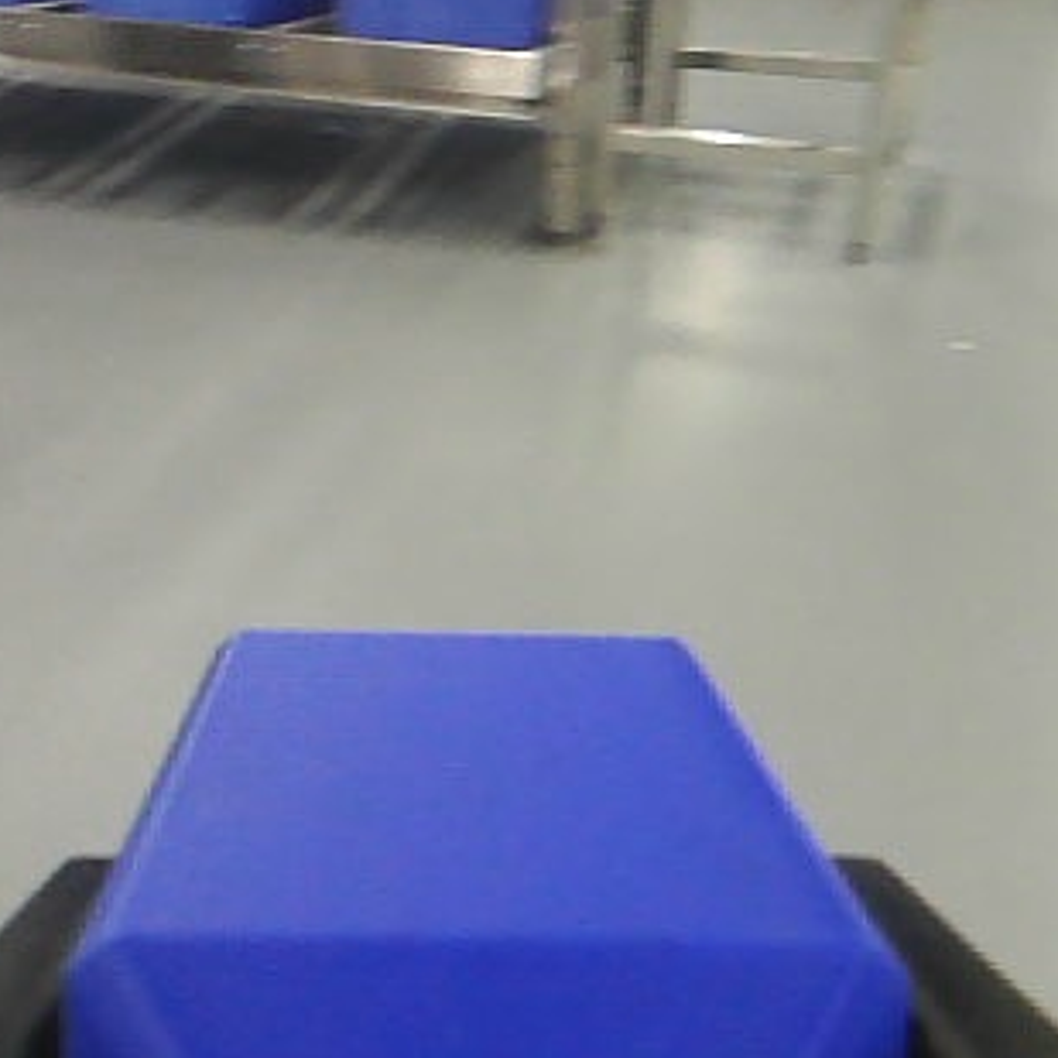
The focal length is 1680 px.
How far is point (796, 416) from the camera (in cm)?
241.0
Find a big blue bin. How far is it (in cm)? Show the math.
Pixel: (474, 980)
Opposite edges: (66, 1038), (905, 1033)
Size in the image = √((905 − 66)² + (1038 − 1033)²) = 839 px
Physical size ≈ 4.6 cm
Distance from the camera = focal length × physical size ÷ size in the image = 1680 × 4.6 ÷ 839 = 9.2 cm
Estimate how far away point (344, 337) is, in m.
2.65
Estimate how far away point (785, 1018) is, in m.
0.09
